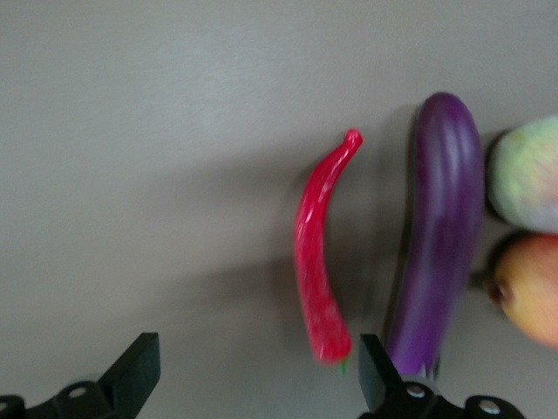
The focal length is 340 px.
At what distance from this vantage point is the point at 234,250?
0.778ft

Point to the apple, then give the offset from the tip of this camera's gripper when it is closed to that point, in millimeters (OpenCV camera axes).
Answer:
[532,291], offset (166, -14, 44)

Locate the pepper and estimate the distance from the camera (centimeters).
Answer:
[321, 253], 22.4 centimeters

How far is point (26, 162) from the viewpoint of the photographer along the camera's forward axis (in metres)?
0.216

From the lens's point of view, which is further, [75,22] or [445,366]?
[445,366]

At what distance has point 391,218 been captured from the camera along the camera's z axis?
23.7 centimetres

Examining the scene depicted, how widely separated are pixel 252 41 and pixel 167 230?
13.3 cm

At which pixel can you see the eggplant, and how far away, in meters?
(440,236), 0.208 meters

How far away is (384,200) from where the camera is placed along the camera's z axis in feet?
0.764

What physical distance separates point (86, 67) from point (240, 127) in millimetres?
98

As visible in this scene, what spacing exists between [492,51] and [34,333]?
36.9cm

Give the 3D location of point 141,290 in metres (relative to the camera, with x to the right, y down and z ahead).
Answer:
(-0.100, 0.055, 0.241)

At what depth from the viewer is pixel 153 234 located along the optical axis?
23.1cm

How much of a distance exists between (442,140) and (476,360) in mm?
187

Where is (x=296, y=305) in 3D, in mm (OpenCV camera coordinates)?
(11, 69, 251)

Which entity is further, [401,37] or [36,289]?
[36,289]

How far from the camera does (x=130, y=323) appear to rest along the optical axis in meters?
0.247

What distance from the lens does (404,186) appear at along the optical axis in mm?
231

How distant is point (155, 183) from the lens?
0.730ft

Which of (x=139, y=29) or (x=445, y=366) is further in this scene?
(x=445, y=366)
